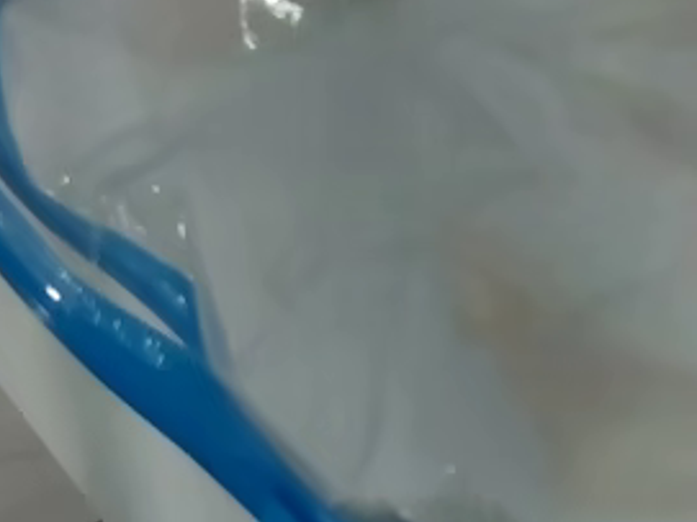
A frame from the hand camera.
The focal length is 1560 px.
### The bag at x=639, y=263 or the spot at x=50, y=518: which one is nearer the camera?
the bag at x=639, y=263

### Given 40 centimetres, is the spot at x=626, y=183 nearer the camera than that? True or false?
true

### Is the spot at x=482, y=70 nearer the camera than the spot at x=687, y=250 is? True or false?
false

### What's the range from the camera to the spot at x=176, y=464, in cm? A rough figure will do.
58 centimetres

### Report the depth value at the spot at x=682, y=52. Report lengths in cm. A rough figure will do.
30 centimetres

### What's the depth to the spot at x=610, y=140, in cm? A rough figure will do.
32 centimetres

